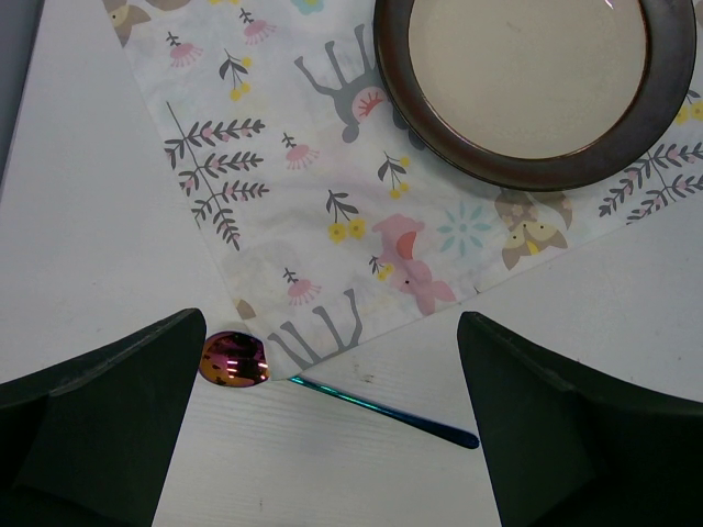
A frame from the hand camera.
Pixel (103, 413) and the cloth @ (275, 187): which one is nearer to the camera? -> Pixel (103, 413).
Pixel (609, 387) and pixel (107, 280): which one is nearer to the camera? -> Pixel (609, 387).
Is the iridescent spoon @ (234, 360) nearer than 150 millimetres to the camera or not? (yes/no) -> No.
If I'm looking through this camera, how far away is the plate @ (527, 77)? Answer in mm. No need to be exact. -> ~316 millimetres.
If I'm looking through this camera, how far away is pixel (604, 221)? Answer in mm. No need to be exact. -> ~317 millimetres.
